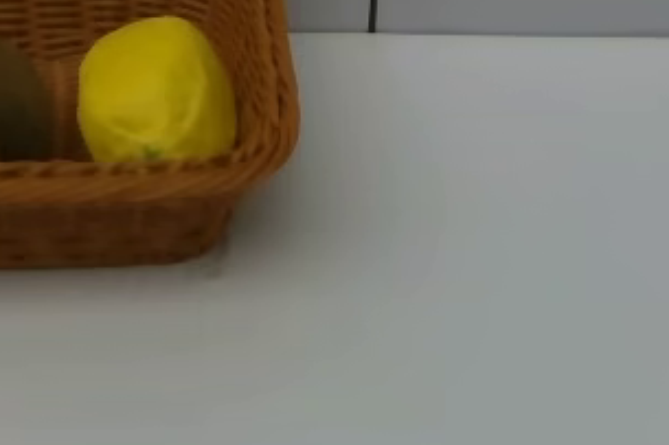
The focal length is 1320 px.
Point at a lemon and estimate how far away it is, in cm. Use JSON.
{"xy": [156, 88], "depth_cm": 46.4}
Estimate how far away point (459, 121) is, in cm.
56.1
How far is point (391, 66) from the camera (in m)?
0.59
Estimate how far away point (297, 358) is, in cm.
46.7
